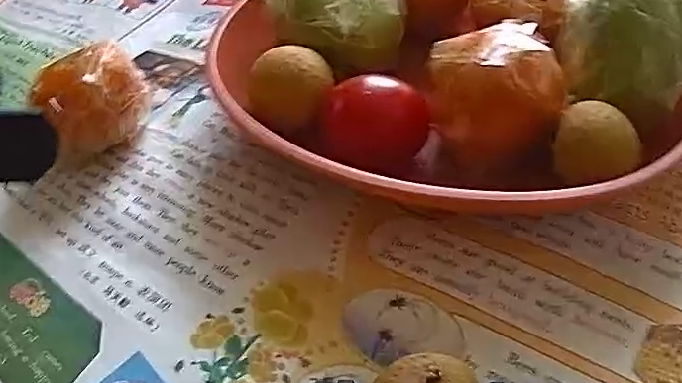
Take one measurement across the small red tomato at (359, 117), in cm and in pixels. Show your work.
True size ≈ 3.0 cm
Opposite edges: (322, 105), (426, 140)
Size in pixels = √((426 − 322)² + (140 − 105)²) = 110 px
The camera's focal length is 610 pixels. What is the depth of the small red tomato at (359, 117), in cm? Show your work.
Depth = focal length × true size / size in pixels = 610 × 3.0 / 110 = 16.6 cm
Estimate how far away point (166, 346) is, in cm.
14.2
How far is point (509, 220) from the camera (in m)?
0.16
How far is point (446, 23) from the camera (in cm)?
19.8
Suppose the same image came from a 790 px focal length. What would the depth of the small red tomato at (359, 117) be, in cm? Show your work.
Depth = focal length × true size / size in pixels = 790 × 3.0 / 110 = 21.5 cm
